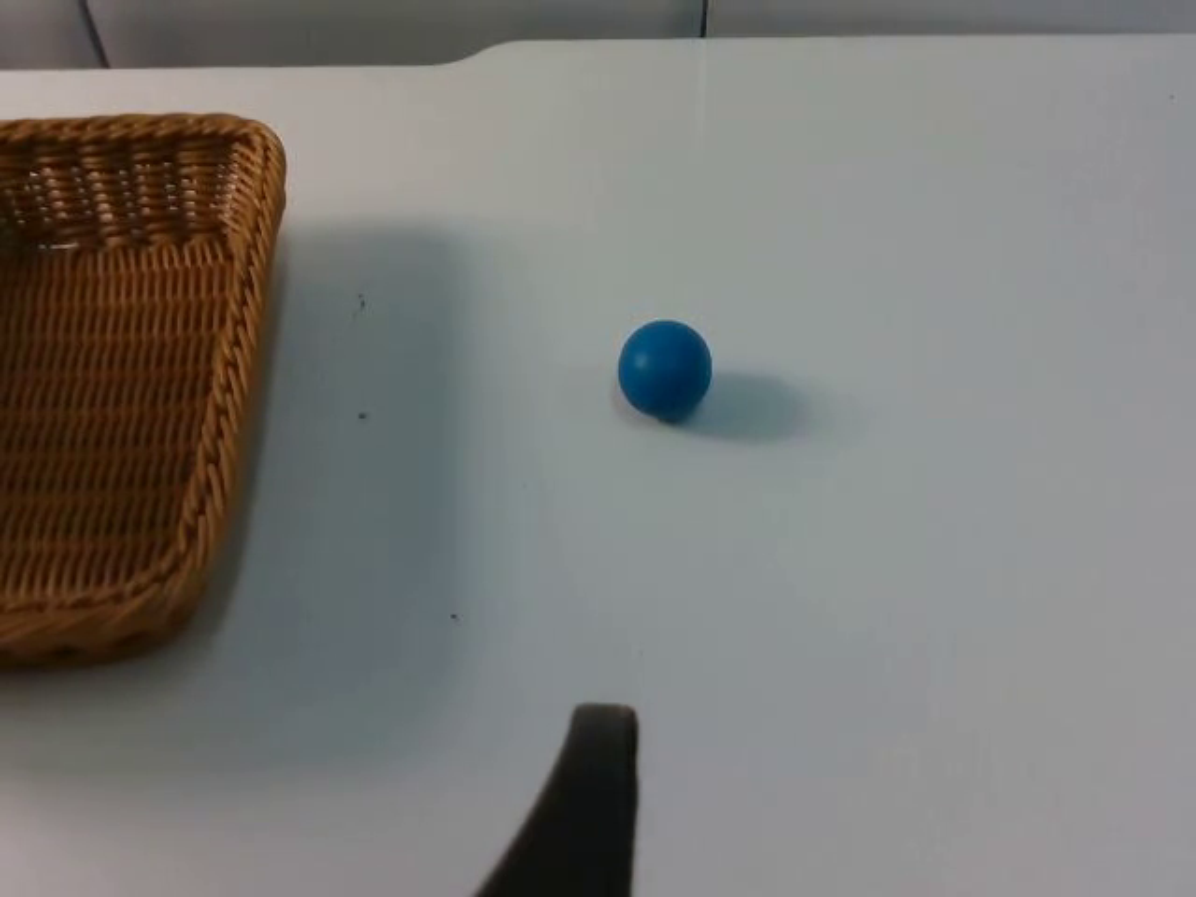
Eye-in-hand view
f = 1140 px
The basket seen at <139, 219> gets reached by a sideways scan starting at the image centre if the scan goes which way, left or right?
Left.
Before grasping, the arm should get the basket seen at <139, 219> into the image centre. Should the camera yaw right or left?
Left.
